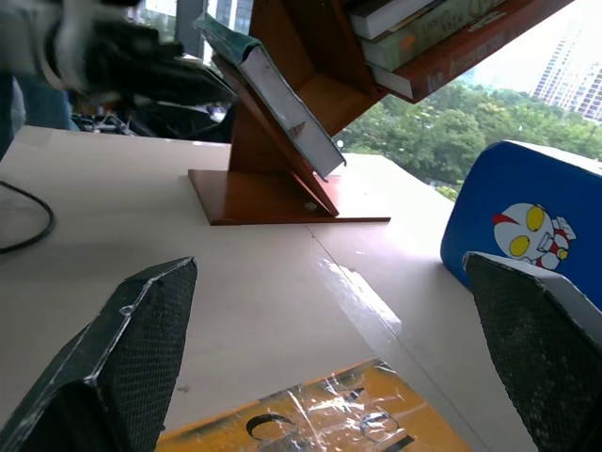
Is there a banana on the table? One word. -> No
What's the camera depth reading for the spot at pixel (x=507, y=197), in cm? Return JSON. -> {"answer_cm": 39.0}
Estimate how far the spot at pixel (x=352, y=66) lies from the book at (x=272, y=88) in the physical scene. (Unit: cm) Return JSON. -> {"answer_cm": 12.1}
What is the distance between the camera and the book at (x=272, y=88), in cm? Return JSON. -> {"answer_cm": 35.8}
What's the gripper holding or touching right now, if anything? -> The gripper isn't holding anything; its jaws are open and empty.
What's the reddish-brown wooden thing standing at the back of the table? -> It's a wooden bookshelf with books on it.
